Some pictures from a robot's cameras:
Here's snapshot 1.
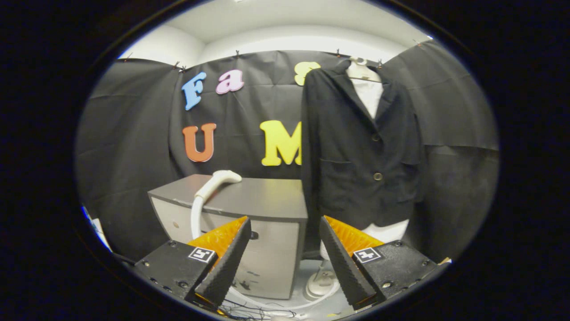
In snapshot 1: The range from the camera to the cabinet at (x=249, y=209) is 31 cm.
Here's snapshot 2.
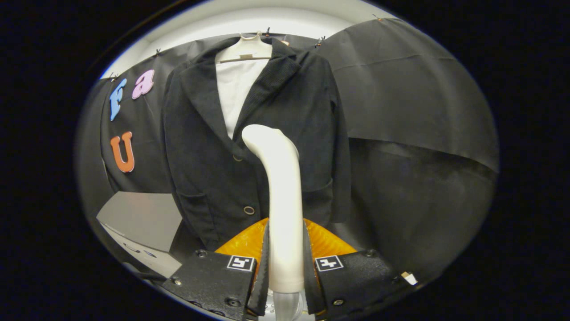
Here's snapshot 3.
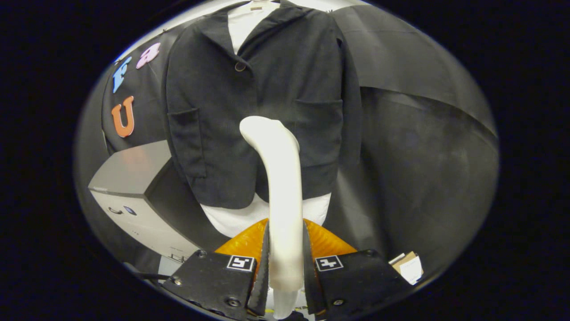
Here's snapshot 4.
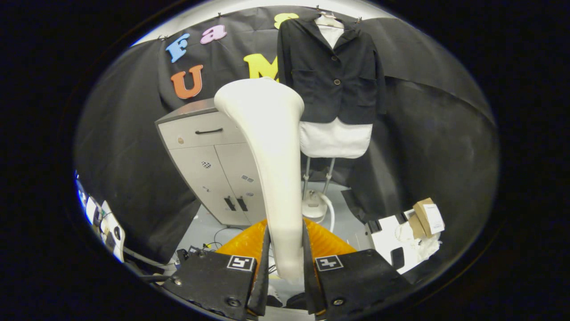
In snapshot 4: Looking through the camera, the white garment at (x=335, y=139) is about 56 cm away.
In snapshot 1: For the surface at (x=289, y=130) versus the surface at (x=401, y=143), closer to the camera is the surface at (x=401, y=143).
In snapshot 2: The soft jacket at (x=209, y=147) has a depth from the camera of 23 cm.
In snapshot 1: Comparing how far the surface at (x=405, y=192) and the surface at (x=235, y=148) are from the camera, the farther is the surface at (x=235, y=148).
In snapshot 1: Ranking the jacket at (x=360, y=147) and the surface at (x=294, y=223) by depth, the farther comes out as the jacket at (x=360, y=147).
